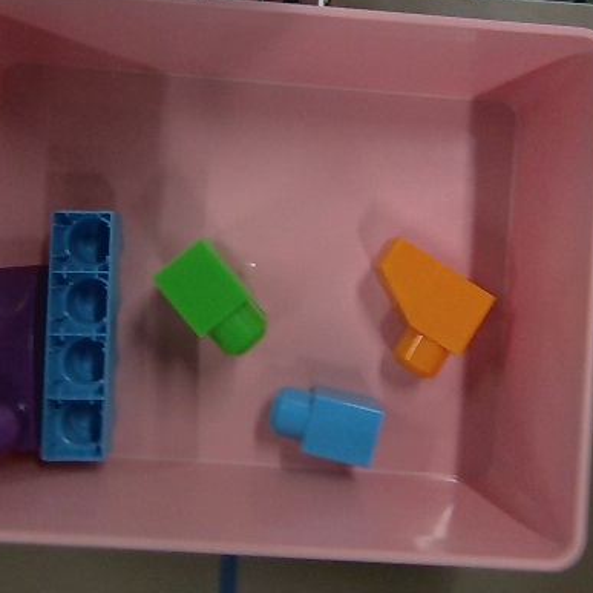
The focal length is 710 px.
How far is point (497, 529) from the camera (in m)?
0.343
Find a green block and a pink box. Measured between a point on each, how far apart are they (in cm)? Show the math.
Green block: pixel (198, 282), depth ~ 36.4 cm
Pink box: pixel (299, 137), depth ~ 41.3 cm
Offset in the image plane ~ 9.5 cm
Depth offset = 41.3 - 36.4 = 4.9 cm
Straight-line distance = sqrt(offset in the image plane**2 + depth offset**2) = sqrt(9.5**2 + 4.9**2) = 10.7 cm
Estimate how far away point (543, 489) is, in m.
0.342
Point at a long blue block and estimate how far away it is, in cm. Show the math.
Location: (85, 236)
Edges: (75, 460), (87, 212)
Apparent span = sqrt((87 - 75)**2 + (460 - 212)**2) = 248 px
Actual span ~ 12.7 cm
Depth = focal length * actual span / apparent span = 710 * 12.7 / 248 = 36.4 cm
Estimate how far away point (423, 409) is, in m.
0.405
